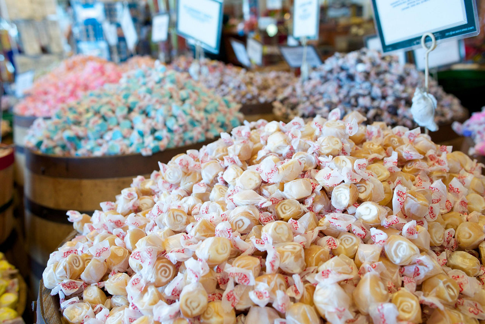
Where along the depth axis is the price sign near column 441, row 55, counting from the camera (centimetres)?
173.5 centimetres, roughly.
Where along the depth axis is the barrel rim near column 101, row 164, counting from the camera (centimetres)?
108.4 centimetres, roughly.
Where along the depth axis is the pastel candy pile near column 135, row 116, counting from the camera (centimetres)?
118.3 centimetres, roughly.
